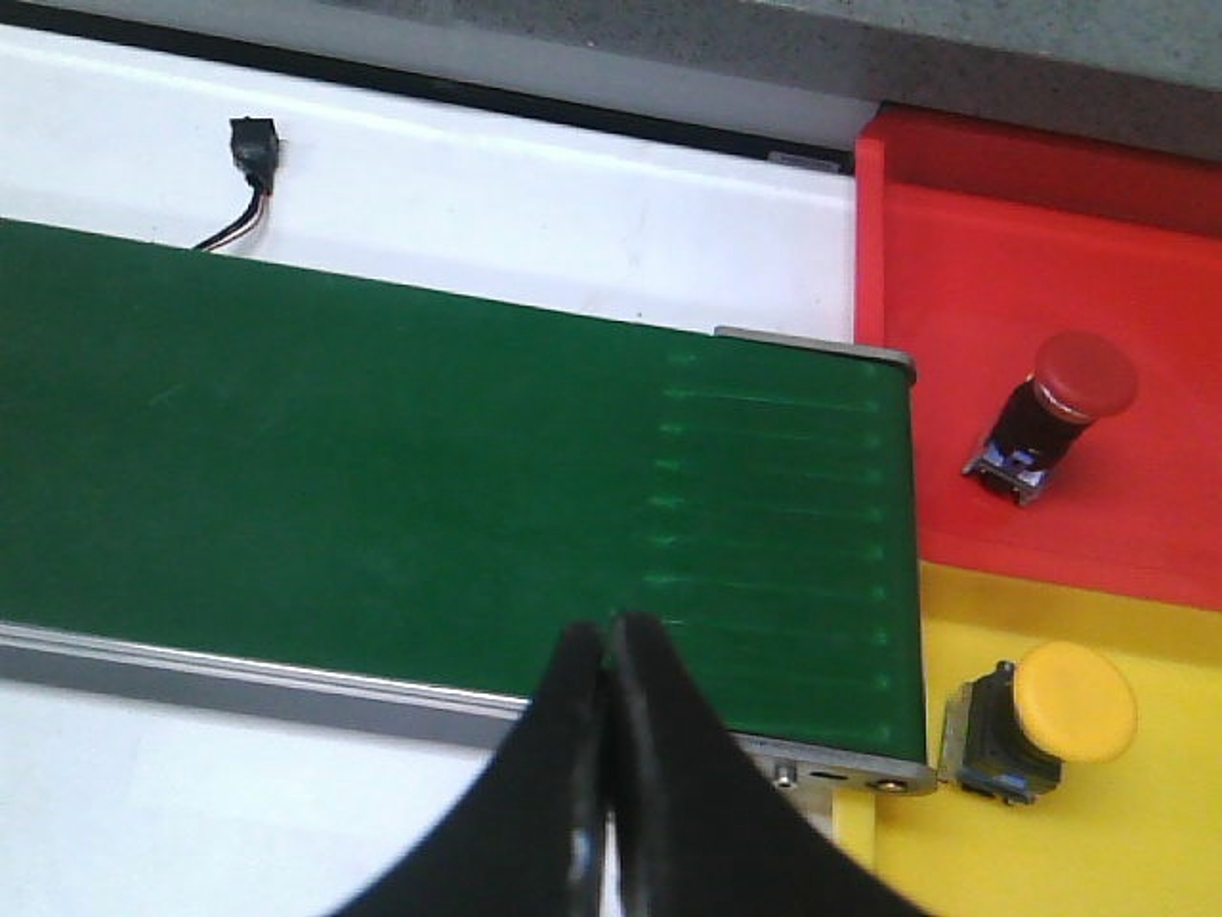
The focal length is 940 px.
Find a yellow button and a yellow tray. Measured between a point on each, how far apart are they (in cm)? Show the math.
Yellow button: at (1075, 702), depth ~ 29.1 cm
Yellow tray: at (1127, 839), depth ~ 34.4 cm
Gap in the image plane ~ 7.9 cm
Depth gap = 34.4 - 29.1 = 5.3 cm
Total distance = sqrt(gap in the image plane**2 + depth gap**2) = sqrt(7.9**2 + 5.3**2) = 9.5 cm
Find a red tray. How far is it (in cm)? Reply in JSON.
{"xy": [1007, 237], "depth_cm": 49.5}
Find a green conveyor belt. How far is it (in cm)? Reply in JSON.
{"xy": [264, 459], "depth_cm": 31.5}
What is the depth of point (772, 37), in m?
0.44
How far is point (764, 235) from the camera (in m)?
0.48
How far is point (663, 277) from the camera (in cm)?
46.0
